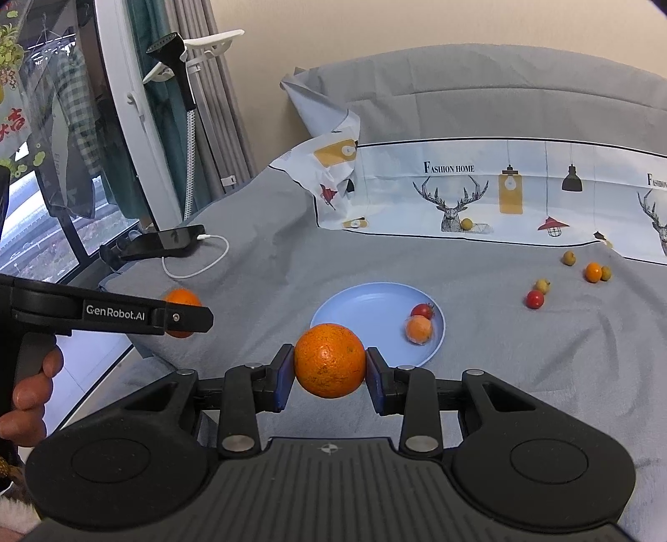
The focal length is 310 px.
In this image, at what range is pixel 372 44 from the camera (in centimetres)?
72.4

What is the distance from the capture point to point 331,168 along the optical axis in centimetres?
74.9

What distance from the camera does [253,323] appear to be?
0.510 metres

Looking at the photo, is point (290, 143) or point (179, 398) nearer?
point (179, 398)

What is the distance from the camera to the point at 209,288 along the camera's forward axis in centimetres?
45.1

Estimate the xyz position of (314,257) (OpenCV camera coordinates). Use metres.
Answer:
(-0.034, -0.047, 0.655)

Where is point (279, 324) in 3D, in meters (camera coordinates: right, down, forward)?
(-0.085, 0.075, 0.507)

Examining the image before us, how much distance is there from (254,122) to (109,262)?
1.777 m

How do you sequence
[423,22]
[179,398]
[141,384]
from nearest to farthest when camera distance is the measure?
[179,398]
[141,384]
[423,22]

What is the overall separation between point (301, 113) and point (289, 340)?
0.625m

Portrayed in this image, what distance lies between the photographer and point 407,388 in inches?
3.40

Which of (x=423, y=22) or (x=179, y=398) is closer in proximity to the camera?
(x=179, y=398)

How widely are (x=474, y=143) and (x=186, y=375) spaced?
0.752m

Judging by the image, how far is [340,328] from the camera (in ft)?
0.448

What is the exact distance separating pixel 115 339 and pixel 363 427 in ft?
4.361

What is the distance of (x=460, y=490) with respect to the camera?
0.043 meters

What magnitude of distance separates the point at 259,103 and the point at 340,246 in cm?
73.2

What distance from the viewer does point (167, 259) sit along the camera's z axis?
1.442 ft

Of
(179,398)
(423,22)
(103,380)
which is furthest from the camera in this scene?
(103,380)

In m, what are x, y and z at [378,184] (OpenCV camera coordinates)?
(0.123, -0.249, 0.787)

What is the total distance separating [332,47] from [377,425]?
1003 mm

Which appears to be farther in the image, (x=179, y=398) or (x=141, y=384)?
(x=141, y=384)

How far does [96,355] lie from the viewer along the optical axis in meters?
1.117
